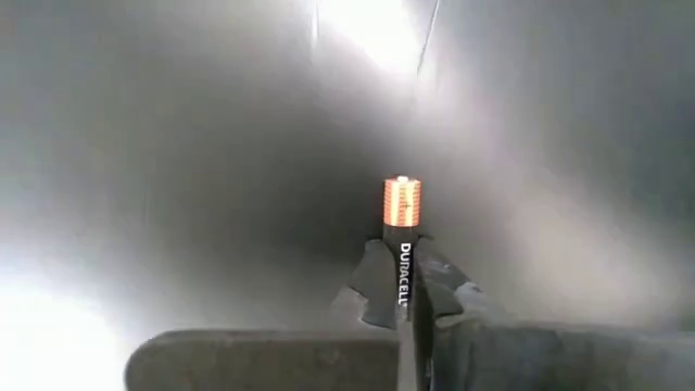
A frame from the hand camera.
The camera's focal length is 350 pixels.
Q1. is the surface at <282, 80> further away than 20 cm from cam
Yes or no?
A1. No.

